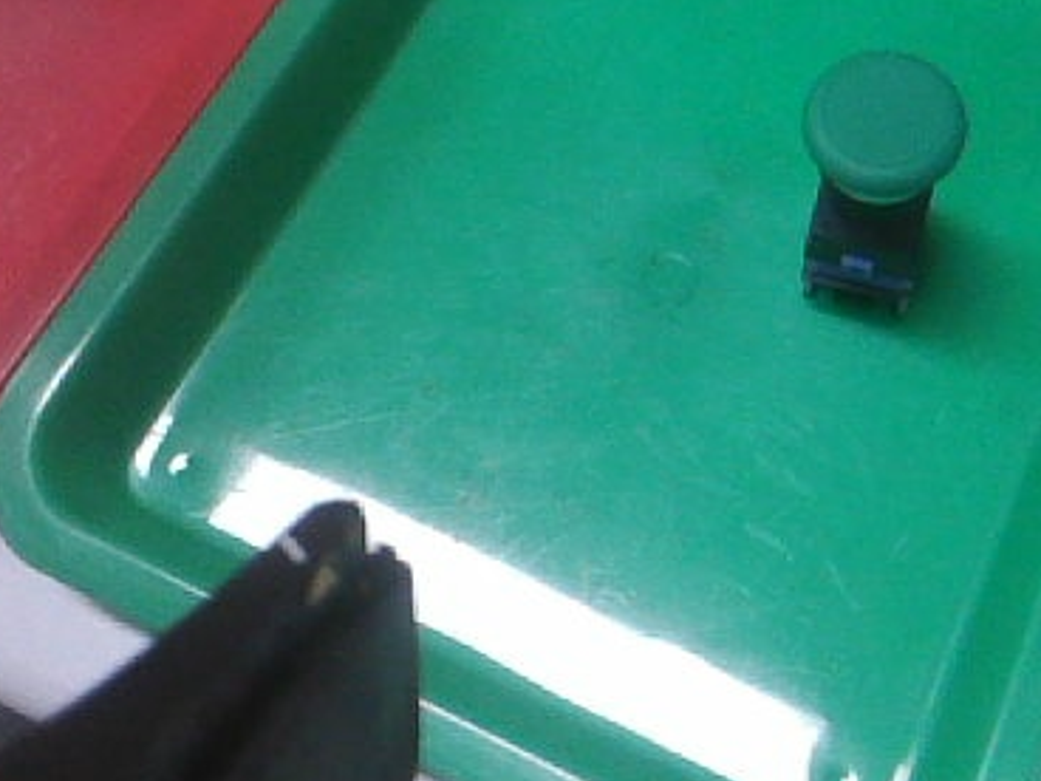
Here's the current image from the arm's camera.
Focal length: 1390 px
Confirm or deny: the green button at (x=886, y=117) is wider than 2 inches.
No.

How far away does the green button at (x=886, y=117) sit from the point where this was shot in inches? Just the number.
12.6

